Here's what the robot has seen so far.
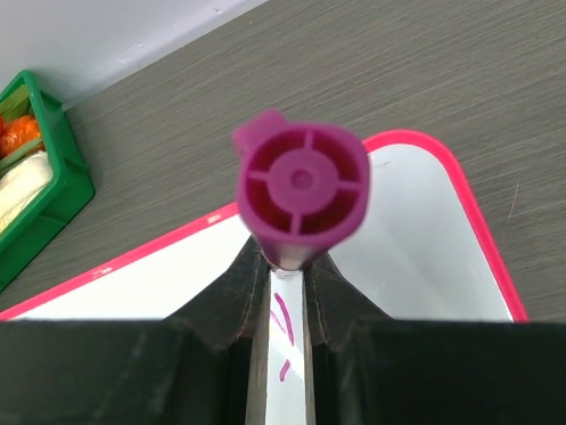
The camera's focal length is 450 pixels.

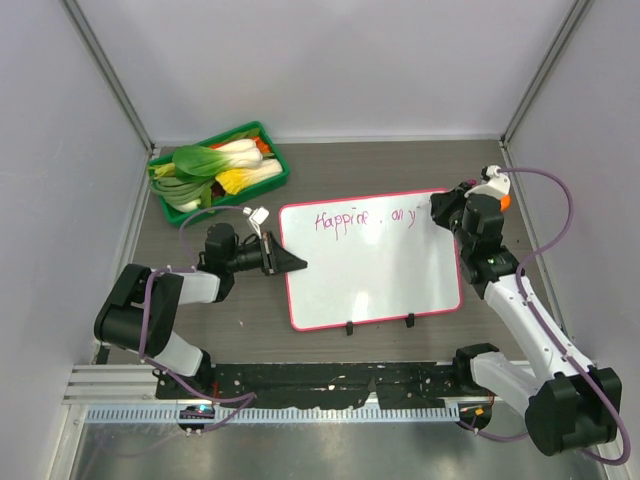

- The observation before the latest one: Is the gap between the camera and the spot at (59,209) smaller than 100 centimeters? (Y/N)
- Y
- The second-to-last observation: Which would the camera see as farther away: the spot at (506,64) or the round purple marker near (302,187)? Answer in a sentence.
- The spot at (506,64), it's more distant.
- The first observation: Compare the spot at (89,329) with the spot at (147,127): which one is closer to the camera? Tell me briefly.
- The spot at (89,329).
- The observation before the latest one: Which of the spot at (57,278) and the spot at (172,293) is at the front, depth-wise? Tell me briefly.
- Should be the spot at (172,293).
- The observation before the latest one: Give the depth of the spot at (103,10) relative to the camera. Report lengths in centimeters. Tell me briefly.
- 55.3 centimeters, roughly.
